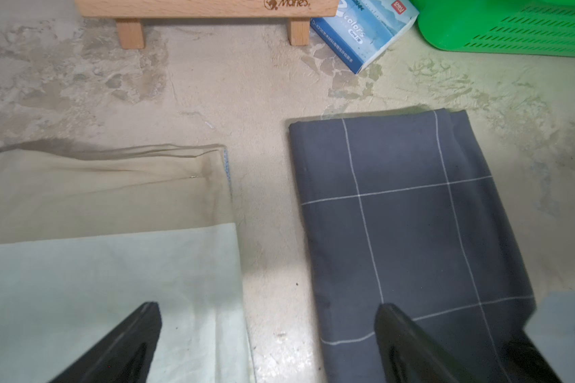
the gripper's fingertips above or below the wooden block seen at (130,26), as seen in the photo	below
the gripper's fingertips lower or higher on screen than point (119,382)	higher
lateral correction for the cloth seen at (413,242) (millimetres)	126 right
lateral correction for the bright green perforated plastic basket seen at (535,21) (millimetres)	252 right
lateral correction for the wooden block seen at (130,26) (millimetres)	117 left
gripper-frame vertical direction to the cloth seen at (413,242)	down
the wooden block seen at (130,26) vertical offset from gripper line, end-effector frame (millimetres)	113 up
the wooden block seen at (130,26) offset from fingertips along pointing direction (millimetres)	164
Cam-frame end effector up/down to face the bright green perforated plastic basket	up
